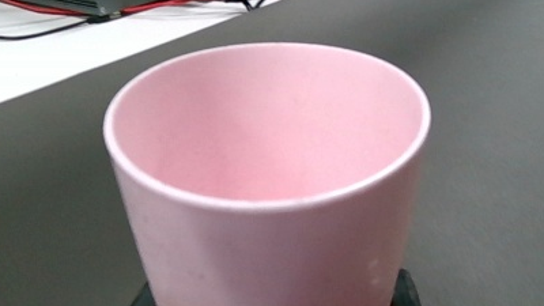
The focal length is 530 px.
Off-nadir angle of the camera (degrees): 61
